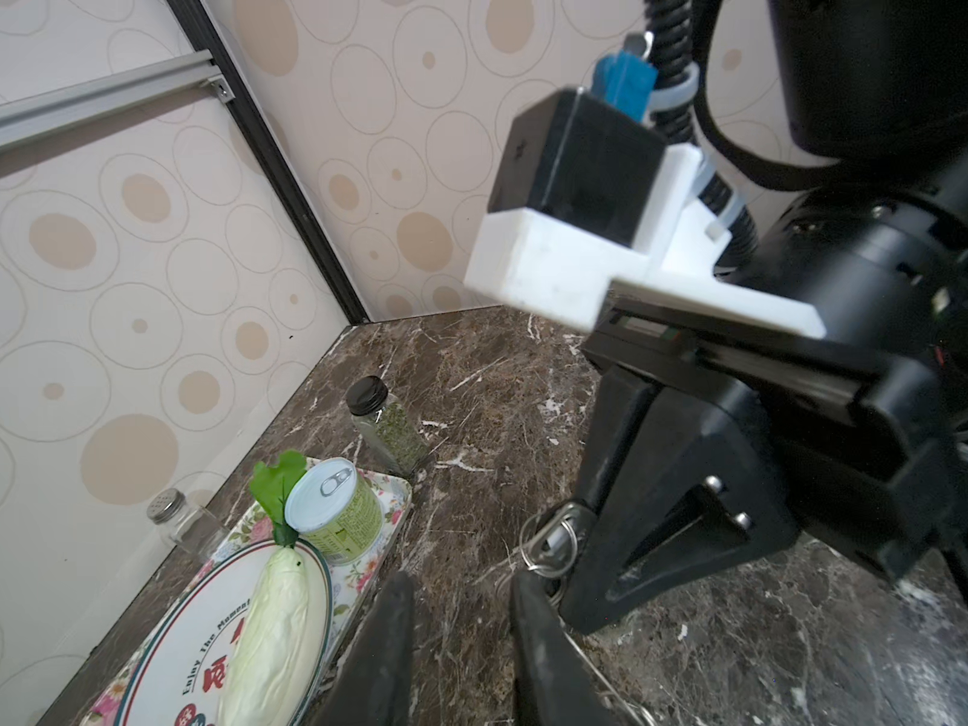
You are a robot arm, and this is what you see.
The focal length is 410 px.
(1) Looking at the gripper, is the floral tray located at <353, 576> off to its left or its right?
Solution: That's left.
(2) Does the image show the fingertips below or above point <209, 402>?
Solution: The fingertips appear below point <209, 402> in the image.
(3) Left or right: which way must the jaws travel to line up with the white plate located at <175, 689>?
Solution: left
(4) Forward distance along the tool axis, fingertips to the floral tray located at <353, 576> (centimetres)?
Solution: 19 centimetres from the fingertips.
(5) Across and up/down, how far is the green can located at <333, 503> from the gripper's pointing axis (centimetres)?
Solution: The in-plane displacement from the gripper axis to the green can located at <333, 503> amounts to 12 centimetres left and 19 centimetres down.
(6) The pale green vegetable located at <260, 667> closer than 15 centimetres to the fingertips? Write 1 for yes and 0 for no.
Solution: 0
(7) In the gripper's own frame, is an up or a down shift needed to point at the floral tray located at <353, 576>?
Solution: In the tool frame, pointing straight at the floral tray located at <353, 576> requires the gripper to move down.
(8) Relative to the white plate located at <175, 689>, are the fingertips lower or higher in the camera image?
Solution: The fingertips are higher in the camera image.
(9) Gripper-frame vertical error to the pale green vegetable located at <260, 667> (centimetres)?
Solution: The gripper's vertical error to the pale green vegetable located at <260, 667>, expressed in its own frame, is 24 centimetres down.
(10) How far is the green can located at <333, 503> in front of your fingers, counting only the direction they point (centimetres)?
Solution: Something like 22 centimetres.
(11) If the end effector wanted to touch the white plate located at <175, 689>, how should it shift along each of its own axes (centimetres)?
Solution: Measured from the fingertips in gripper coordinates, the white plate located at <175, 689> lies 25 centimetres left, 31 centimetres down and 13 centimetres forward.
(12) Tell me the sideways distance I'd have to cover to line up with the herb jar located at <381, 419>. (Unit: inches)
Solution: For the herb jar located at <381, 419>: 3 inches left.
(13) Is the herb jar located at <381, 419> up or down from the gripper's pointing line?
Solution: To aim directly at the herb jar located at <381, 419>, the end effector must shift, in its own frame, down.
